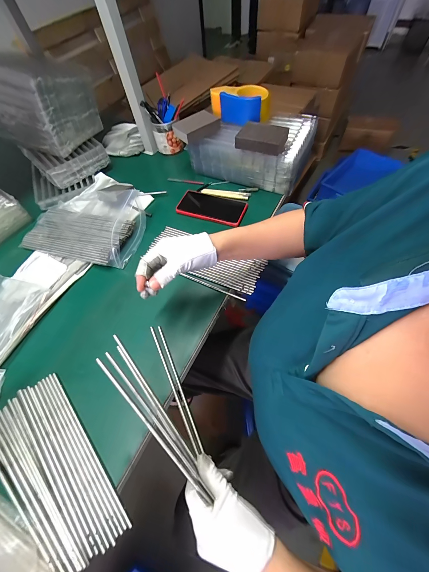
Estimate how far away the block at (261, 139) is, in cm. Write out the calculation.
Edge pixels: (237, 133), (286, 142)
Real size: about 11.2 cm
Size in pixels = sqrt((286 - 237)^2 + (142 - 133)^2) = 50 px
Focal length: about 230 px
Depth = focal length * real size / size in pixels = 230 * 11.2 / 50 = 51.5 cm
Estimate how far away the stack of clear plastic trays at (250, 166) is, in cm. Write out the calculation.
Edge pixels: (187, 150), (311, 150)
Real size: about 32.1 cm
Size in pixels = 311 - 187 = 124 px
Depth = focal length * real size / size in pixels = 230 * 32.1 / 124 = 59.5 cm
